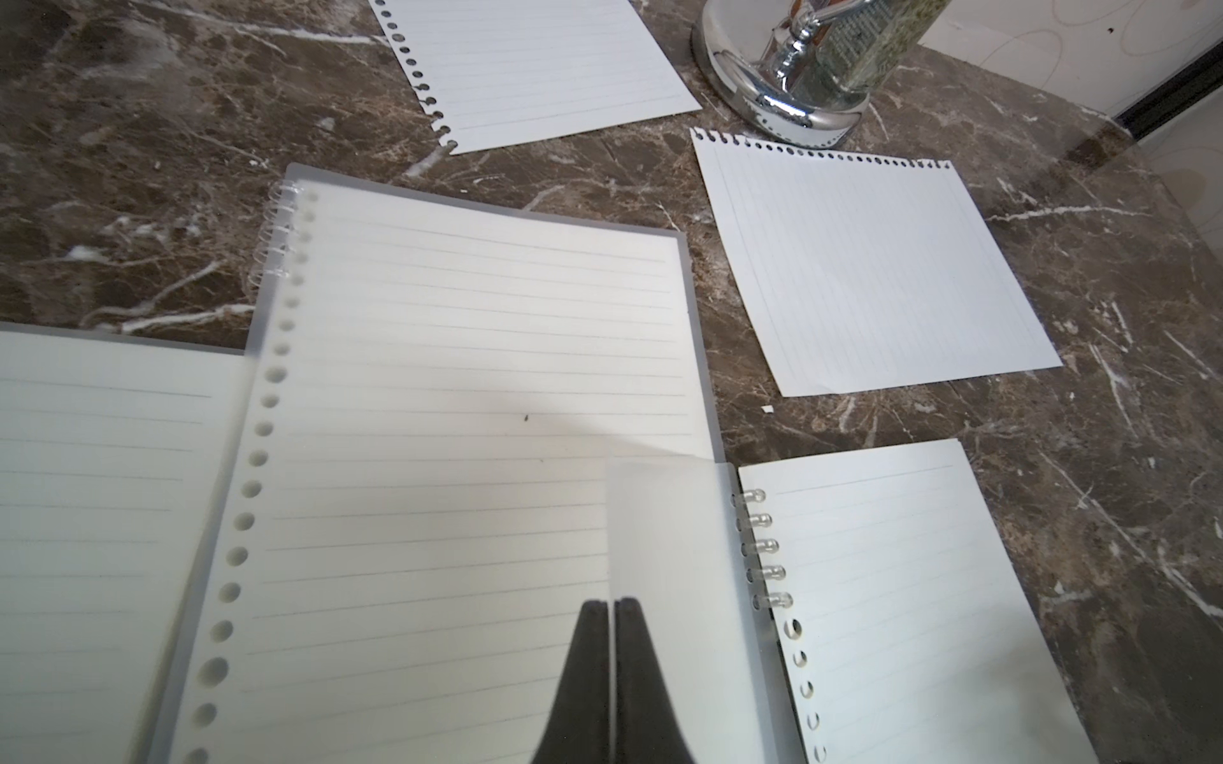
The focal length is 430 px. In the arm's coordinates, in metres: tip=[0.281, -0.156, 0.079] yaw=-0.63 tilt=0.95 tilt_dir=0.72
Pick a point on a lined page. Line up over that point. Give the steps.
Lined page: at (881, 293)
Where the gripper would land: (552, 614)
Gap right in the picture ≈ 0.203 m
Gap up in the picture ≈ 0.169 m
Picture right, in the arm's axes = (cos(yaw), sin(yaw)) = (cos(-0.63), sin(-0.63)) = (0.808, -0.589)
Picture up, in the arm's axes = (-sin(yaw), cos(yaw)) = (0.589, 0.808)
Move = gap right * picture right + gap up * picture up = 0.203 * (0.808, -0.589) + 0.169 * (0.589, 0.808) = (0.264, 0.017) m
New position = tip + move = (0.281, -0.156) + (0.264, 0.017) = (0.545, -0.139) m
Length of the move = sqrt(0.264^2 + 0.017^2) = 0.265 m
Lined up to begin with (within 0.02 m)? 0.265 >= 0.02, so no
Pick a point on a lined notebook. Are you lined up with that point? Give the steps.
Lined notebook: at (116, 415)
Where the gripper would land: (552, 614)
Gap right in the picture ≈ -0.146 m
Gap up in the picture ≈ 0.056 m
Picture right, in the arm's axes = (cos(yaw), sin(yaw)) = (cos(-0.63), sin(-0.63)) = (0.808, -0.589)
Picture up, in the arm's axes = (-sin(yaw), cos(yaw)) = (0.589, 0.808)
Move = gap right * picture right + gap up * picture up = -0.146 * (0.808, -0.589) + 0.056 * (0.589, 0.808) = (-0.085, 0.131) m
New position = tip + move = (0.281, -0.156) + (-0.085, 0.131) = (0.196, -0.025) m
Length of the move = sqrt((-0.085)^2 + 0.131^2) = 0.156 m
Lined up (within 0.02 m)? 0.156 >= 0.02, so no
